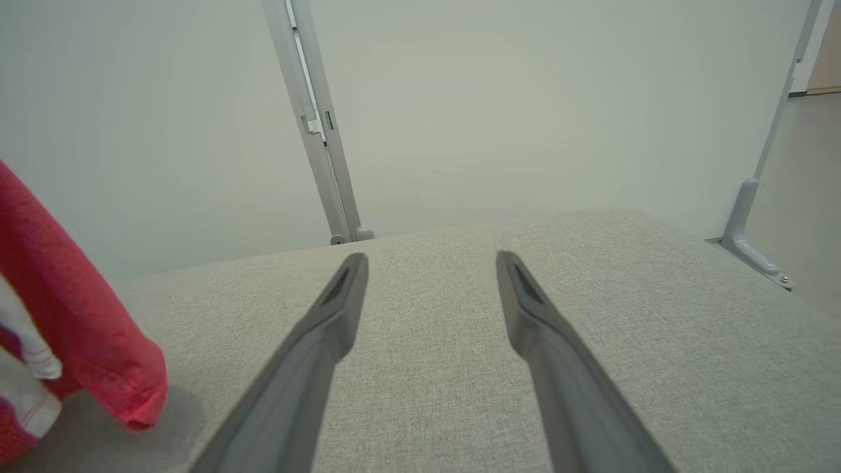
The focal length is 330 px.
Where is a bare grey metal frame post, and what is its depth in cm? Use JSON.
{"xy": [287, 22], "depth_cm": 55.5}
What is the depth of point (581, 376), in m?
0.07
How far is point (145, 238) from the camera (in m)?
0.71
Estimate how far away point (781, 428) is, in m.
0.17
